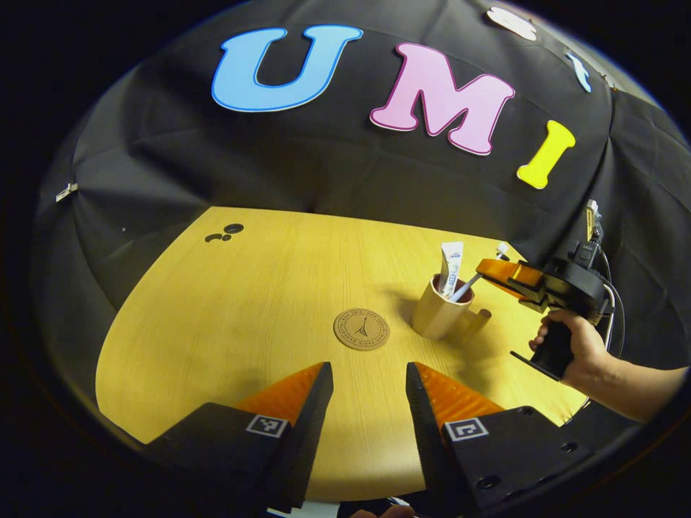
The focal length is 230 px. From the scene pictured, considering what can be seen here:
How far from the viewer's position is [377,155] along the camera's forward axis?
0.54 m

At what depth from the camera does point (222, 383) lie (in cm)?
24.0

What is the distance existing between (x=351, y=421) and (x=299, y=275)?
321 mm

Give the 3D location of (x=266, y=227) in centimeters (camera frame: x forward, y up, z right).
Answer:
(59.9, 9.7, -21.6)

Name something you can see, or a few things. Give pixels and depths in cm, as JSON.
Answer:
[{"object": "round brown coaster", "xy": [361, 329], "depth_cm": 36.1}, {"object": "wooden table", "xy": [238, 309], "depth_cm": 35.9}, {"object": "white toothpaste tube", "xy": [450, 266], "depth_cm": 31.0}, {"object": "beige cup", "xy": [442, 308], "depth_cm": 31.8}]

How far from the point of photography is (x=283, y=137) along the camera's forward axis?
490mm

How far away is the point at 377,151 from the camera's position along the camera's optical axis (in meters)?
0.53

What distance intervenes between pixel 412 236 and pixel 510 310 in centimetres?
37.6

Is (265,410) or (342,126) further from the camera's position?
(342,126)

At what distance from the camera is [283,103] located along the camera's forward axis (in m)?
0.41

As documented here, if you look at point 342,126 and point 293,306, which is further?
point 342,126

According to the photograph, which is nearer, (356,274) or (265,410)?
(265,410)

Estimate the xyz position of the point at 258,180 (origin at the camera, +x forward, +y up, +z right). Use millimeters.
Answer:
(588, 252, -253)

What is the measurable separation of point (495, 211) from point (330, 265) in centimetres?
58.4

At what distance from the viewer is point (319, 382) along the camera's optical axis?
11.4cm

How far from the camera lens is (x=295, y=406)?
0.292 ft

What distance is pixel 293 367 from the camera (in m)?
0.29

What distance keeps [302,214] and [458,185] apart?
48.2 centimetres
